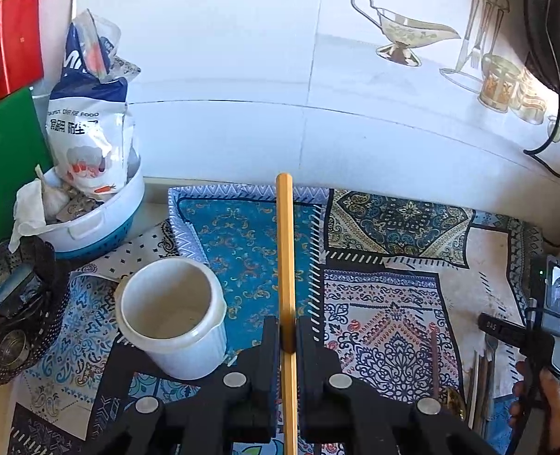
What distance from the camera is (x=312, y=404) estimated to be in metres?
0.067

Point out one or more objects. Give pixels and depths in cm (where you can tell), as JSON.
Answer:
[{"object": "food bag", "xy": [89, 140], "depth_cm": 25.8}, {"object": "empty white cup", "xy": [171, 312], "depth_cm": 26.0}, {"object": "long yellow chopstick", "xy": [286, 251], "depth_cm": 12.4}, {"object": "metal strainer", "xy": [10, 306]}]

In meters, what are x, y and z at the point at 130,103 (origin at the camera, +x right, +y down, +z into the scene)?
(-0.215, -0.183, 0.343)

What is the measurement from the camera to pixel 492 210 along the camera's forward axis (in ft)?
1.249

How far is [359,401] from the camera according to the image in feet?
0.216

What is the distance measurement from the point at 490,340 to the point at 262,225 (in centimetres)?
37.0

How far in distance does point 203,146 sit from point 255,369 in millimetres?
358

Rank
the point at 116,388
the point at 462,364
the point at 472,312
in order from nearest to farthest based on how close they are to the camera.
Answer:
1. the point at 116,388
2. the point at 462,364
3. the point at 472,312

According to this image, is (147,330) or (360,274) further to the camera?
(360,274)

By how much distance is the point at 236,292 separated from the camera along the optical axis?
330mm

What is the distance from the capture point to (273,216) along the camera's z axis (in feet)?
1.401

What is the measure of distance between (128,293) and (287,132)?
0.883 feet

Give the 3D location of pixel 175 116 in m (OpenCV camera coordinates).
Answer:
(-0.144, -0.155, 0.357)

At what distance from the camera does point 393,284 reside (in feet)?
1.155

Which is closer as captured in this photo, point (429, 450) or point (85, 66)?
point (429, 450)

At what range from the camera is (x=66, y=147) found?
26.1 centimetres

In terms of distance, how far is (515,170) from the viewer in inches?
12.83

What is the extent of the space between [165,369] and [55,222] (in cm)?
26.8
